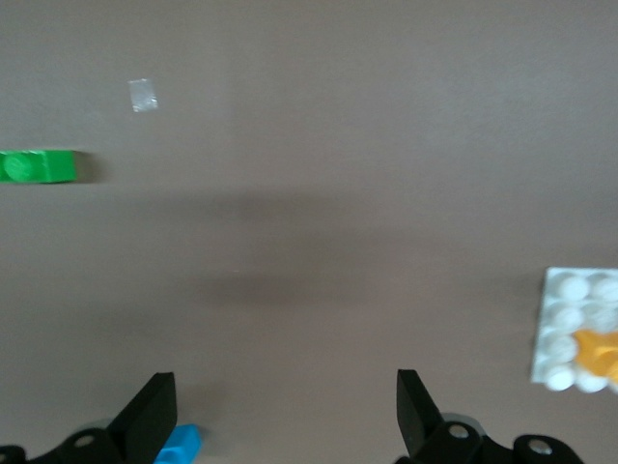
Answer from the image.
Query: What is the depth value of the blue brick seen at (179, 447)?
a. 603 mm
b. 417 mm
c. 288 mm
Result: b
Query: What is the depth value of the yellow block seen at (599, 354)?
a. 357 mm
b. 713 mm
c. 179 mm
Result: a
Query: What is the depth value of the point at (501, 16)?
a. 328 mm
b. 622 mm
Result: a
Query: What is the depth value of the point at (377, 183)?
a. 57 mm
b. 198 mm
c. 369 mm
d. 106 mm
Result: c
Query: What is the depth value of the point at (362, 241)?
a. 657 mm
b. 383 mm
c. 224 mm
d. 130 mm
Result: b
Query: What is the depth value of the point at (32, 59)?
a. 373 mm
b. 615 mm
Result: a
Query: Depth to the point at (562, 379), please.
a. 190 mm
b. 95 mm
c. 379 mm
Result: c
